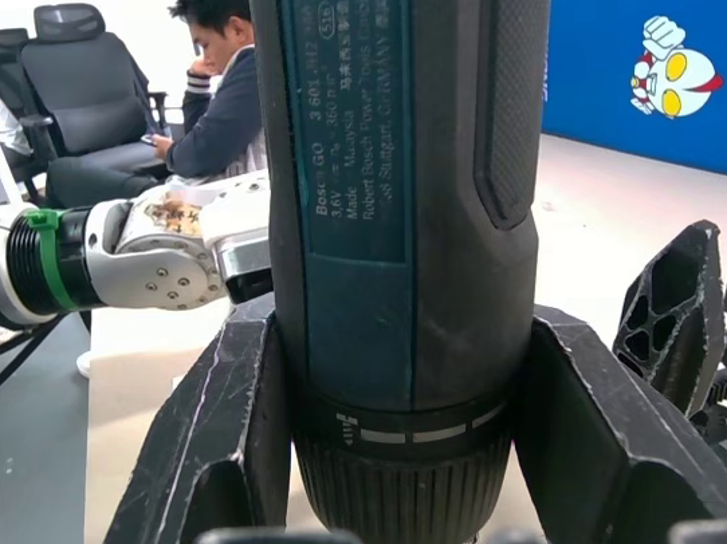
Input: Let me check the distance from the spot at pixel (462, 56) to the spot at pixel (641, 361). Give it in inches. A rough figure will do.
Output: 5
Input: Let me check the distance from the spot at pixel (688, 240) to the spot at pixel (392, 35). Give it in inches. A rough figure will do.
Output: 4
Input: Let me check the distance from the spot at pixel (699, 170) to the spot at pixel (138, 399). Give it in inches. A rough figure will do.
Output: 21
Input: From this vantage point, how far off is the spot at pixel (688, 240)? Give it in inches. A rough figure will do.
Output: 5
